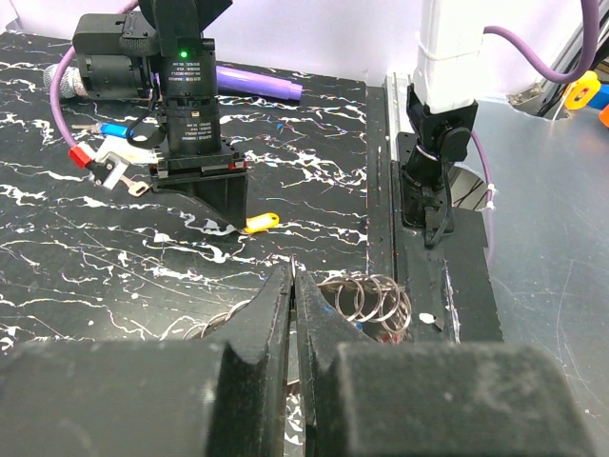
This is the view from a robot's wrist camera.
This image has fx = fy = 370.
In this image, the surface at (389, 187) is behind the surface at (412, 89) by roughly 9.1 centimeters.
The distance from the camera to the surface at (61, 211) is 46.2 centimeters.
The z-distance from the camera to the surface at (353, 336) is 8.2 centimeters.
